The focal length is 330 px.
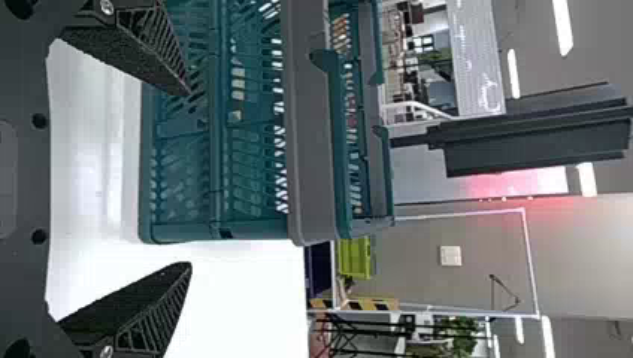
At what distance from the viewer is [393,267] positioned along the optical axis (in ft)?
7.310

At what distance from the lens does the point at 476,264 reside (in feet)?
6.693

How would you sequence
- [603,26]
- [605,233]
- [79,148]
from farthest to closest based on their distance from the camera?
[603,26] > [605,233] > [79,148]

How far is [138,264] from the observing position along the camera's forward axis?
362 mm

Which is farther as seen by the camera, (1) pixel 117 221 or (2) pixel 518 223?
(2) pixel 518 223

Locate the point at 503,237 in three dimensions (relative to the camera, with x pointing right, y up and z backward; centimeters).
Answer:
(113.7, -37.6, -200.6)

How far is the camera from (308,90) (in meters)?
0.310

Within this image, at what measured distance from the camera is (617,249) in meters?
1.805

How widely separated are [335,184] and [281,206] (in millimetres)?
63

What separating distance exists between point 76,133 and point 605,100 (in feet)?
5.752

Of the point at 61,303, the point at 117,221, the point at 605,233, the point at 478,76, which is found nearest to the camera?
the point at 61,303

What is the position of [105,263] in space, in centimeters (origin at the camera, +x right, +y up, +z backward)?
(-22.0, -8.7, -32.7)

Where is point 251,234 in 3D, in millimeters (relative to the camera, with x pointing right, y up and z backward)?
(-70, -58, -326)

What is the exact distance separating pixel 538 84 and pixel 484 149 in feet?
13.176

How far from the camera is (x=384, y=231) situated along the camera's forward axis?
2.285 m

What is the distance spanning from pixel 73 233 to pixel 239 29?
10.74 inches

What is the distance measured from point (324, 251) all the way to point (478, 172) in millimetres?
1083

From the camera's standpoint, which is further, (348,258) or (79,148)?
(348,258)

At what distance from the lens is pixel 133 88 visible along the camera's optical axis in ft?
1.247

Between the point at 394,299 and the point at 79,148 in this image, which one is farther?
the point at 394,299

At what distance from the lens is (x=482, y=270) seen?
2022mm

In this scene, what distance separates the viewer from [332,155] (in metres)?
0.300

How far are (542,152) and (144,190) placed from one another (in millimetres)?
1577
